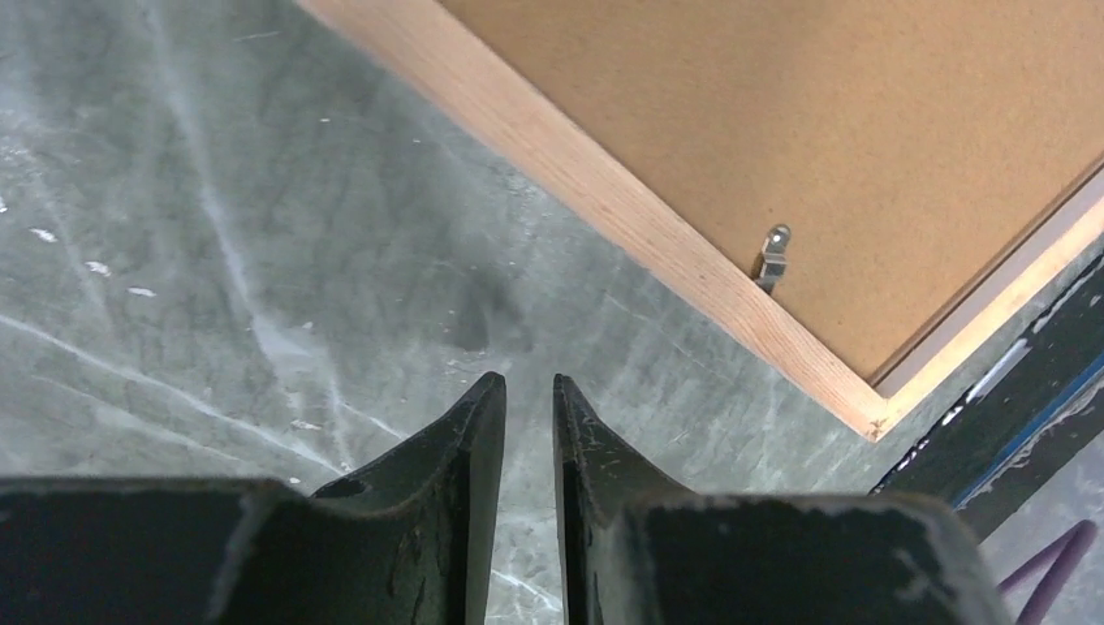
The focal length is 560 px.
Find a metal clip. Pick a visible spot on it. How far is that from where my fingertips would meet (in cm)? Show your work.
Where the fingertips would meet: pixel (527, 382), depth ≈ 14.9 cm
Metal clip: pixel (772, 261), depth ≈ 16.0 cm
Forward = object depth − fingertip depth = 16.0 − 14.9 = 1.1 cm
Right of the fingertips ≈ 7.0 cm
Down from the fingertips ≈ -3.3 cm
Straight-line distance = √(forward² + right² + down²) = √(1.1² + 7.0² + (-3.3)²) = 7.8 cm
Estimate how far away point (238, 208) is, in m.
0.12
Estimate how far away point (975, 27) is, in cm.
14.5
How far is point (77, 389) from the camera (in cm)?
13.1
